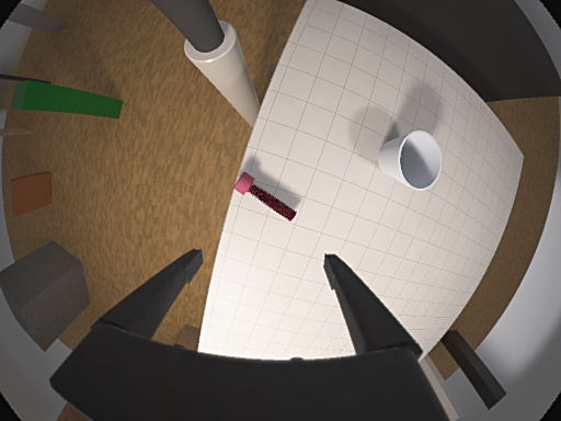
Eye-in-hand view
Only counting the approach direction, the bolt at column 263, row 196 is forward of the fingertip plane by 7 in.
Only counting the approach direction, the cup at column 412, row 159 is forward of the fingertip plane by 7 in.
Only counting the approach direction, the surface at column 263, row 106 is forward of the fingertip plane by 8 in.
